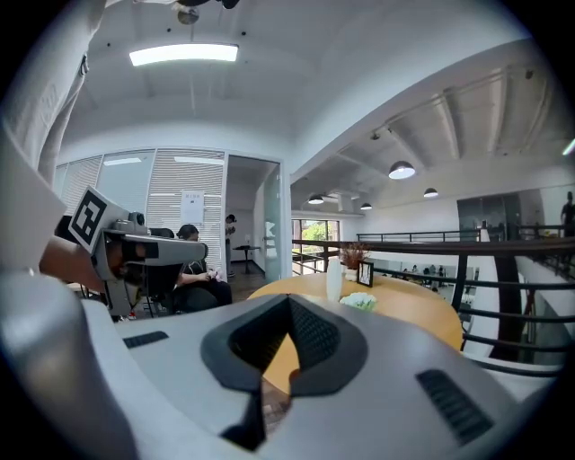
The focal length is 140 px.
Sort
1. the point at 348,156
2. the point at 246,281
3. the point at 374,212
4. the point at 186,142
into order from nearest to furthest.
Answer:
1. the point at 186,142
2. the point at 246,281
3. the point at 348,156
4. the point at 374,212

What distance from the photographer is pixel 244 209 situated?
455.8cm

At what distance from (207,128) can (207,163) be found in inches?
27.38

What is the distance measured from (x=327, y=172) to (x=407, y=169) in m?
3.11

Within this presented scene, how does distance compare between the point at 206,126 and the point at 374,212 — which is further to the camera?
the point at 374,212

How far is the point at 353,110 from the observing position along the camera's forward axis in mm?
1020

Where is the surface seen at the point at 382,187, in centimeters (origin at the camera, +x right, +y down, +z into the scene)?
(446.2, -195.7, 549.9)

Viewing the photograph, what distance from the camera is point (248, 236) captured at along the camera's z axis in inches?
175.55

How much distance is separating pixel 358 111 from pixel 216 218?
2.09 meters

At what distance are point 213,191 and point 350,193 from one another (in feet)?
15.49

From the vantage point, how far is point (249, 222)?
4.58 metres

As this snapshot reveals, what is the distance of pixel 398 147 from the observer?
9.753 ft

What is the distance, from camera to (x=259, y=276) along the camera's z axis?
335.2 cm

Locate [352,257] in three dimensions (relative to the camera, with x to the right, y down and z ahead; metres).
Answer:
(0.411, 0.183, 0.802)

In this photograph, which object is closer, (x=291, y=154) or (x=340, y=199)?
(x=291, y=154)

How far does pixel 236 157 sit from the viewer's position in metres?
1.95

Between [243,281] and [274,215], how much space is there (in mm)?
1767

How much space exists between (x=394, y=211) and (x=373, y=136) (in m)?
4.60

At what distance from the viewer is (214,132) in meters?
1.77

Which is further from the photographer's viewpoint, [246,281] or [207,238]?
[246,281]

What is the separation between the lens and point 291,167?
2240mm

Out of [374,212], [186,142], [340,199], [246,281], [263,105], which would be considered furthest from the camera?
[374,212]

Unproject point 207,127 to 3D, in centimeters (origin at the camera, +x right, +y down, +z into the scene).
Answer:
(-133.3, -167.6, 172.2)
